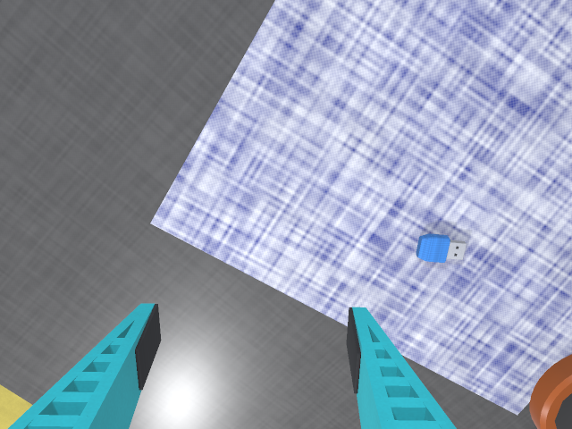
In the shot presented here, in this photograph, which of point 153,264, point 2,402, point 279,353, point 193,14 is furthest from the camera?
point 2,402

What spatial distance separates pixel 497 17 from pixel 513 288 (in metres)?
0.182

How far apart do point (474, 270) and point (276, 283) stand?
13.7 centimetres

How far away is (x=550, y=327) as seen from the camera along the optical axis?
386mm

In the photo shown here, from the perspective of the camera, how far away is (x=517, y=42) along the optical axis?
1.031 feet

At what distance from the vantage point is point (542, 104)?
328mm

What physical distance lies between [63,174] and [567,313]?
1.175 ft

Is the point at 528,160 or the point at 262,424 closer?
the point at 528,160

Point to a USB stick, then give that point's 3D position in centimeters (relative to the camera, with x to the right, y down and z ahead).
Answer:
(439, 248), at (10.1, 2.3, 35.2)

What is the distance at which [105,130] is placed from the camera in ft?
1.077

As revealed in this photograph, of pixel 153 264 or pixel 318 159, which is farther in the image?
pixel 153 264

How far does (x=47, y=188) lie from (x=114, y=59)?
0.093 meters

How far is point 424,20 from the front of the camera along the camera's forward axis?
1.013 feet

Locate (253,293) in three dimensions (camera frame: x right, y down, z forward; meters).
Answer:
(-0.023, 0.055, 0.371)

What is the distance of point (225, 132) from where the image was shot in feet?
1.082

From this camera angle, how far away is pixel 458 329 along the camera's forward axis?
385mm

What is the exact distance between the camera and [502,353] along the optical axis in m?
0.393

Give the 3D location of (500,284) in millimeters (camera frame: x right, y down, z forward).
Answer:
(150, 49, 372)
